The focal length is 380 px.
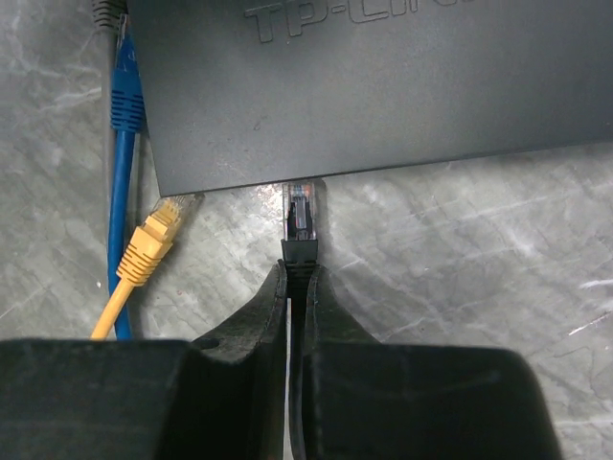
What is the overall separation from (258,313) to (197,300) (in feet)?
0.266

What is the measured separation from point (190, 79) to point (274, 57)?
3.0 cm

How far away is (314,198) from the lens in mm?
145

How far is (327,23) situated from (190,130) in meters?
0.056

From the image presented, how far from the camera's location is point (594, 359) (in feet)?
0.452

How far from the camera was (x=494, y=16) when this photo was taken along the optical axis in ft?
0.340

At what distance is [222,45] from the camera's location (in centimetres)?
12.0

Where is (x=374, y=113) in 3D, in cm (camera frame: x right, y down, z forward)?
(1.8, -3.4, 11.3)

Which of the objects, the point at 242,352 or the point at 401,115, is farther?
the point at 401,115

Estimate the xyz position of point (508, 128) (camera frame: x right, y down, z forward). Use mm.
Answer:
(56, -29, 108)

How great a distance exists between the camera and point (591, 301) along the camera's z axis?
13.5 centimetres

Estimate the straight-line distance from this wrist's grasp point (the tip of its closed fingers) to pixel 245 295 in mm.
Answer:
28

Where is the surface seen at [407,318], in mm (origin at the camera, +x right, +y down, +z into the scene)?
(37, 36, 149)

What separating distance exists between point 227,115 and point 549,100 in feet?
0.315

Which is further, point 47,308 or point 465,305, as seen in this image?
point 47,308

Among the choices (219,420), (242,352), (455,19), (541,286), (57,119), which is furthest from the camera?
(57,119)

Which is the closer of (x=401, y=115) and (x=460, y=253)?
(x=401, y=115)

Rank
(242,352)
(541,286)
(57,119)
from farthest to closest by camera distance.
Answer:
(57,119) > (541,286) > (242,352)

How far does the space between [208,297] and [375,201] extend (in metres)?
0.083

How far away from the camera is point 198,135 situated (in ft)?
0.413

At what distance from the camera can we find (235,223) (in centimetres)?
15.6

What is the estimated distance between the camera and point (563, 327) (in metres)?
0.138

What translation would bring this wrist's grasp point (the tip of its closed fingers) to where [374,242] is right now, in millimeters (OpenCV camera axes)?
(29, -13, -3)

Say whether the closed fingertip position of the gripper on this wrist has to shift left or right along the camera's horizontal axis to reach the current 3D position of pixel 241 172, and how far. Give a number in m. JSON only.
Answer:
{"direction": "left", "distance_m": 0.019}

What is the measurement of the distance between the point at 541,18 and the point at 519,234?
70mm

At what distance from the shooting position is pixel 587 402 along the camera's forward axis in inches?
5.52

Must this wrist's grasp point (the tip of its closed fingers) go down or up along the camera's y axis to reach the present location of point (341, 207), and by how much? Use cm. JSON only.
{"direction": "up", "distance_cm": 2.6}
